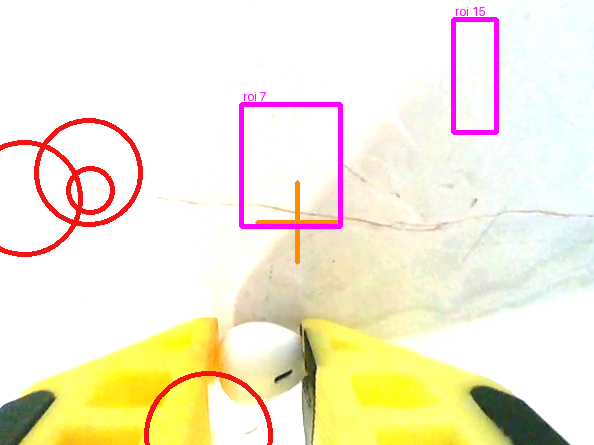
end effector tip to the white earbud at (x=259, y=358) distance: 8 millimeters.
